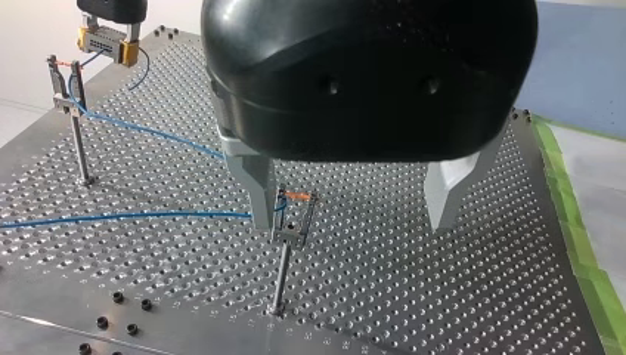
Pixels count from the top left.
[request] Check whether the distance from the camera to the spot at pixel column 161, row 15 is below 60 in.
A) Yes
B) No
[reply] A
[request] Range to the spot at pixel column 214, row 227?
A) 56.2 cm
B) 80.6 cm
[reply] A
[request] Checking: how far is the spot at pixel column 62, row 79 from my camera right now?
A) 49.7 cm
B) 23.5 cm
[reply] A
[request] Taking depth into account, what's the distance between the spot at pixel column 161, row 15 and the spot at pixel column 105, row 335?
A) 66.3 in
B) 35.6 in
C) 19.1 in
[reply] B
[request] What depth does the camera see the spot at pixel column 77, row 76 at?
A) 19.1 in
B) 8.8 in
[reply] A
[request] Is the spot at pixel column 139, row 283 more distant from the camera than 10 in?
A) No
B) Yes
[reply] B
